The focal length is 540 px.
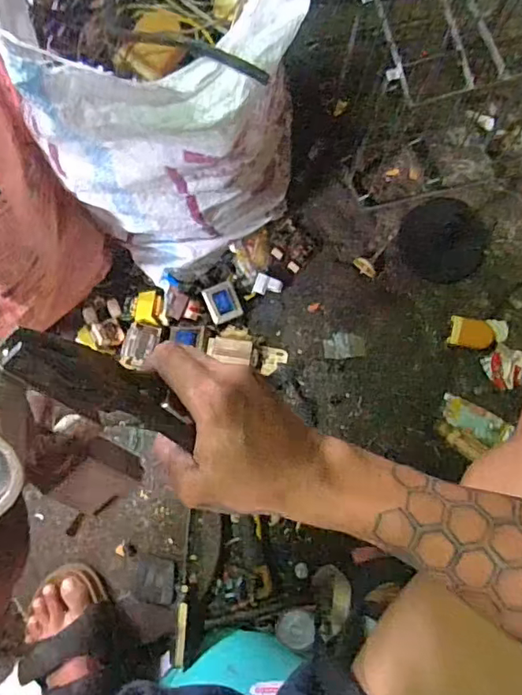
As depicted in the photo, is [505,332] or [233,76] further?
[505,332]

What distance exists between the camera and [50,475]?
0.864 ft

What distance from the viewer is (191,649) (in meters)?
0.635

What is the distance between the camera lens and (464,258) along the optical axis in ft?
2.482

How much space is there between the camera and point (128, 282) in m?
0.746

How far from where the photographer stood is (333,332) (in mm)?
745

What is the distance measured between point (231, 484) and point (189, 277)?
0.498m

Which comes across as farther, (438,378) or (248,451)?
(438,378)

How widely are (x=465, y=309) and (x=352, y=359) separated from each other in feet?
0.564

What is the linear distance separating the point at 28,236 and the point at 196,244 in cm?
21.6

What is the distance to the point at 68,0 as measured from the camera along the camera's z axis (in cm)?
54.4

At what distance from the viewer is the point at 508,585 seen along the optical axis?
0.886ft

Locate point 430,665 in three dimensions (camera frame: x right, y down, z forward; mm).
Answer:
(121, 227, 387)

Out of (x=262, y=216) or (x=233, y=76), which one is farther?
(x=262, y=216)

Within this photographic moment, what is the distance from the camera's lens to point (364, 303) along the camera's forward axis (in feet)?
2.479

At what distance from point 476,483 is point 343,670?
0.220 metres

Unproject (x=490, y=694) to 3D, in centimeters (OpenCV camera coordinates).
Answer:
(15.1, 22.9, 35.8)

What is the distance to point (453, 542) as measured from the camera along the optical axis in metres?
0.276

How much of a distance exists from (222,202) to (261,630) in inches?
19.80

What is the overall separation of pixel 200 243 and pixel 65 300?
0.183 meters

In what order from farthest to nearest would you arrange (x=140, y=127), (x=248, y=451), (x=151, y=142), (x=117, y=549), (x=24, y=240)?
(x=117, y=549) → (x=24, y=240) → (x=151, y=142) → (x=140, y=127) → (x=248, y=451)

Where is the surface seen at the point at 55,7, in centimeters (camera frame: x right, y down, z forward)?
(-20.5, -34.0, 54.2)

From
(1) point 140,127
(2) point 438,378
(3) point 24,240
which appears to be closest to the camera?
(1) point 140,127
